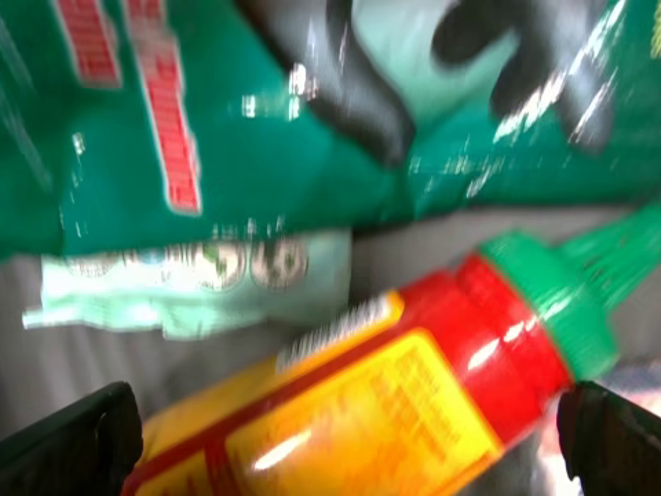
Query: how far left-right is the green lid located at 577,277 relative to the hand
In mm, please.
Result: right: 51
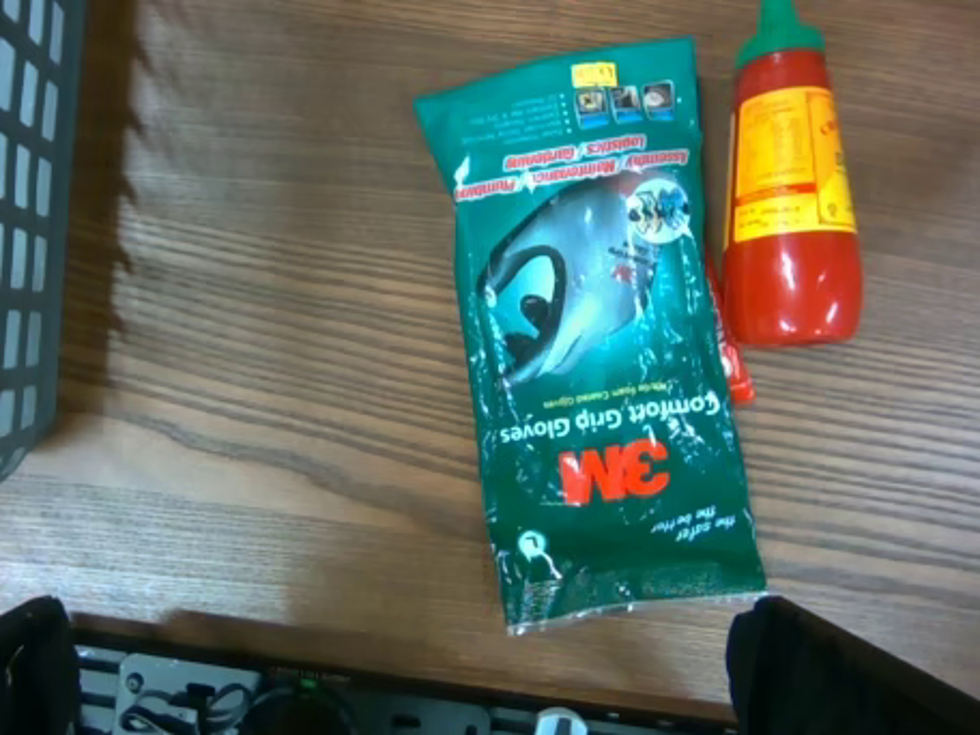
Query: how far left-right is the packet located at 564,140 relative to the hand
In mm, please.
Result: right: 73
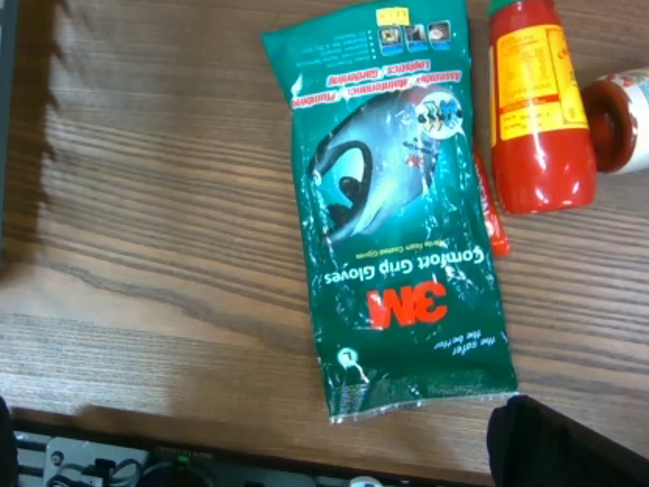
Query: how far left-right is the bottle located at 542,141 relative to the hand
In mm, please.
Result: right: 180
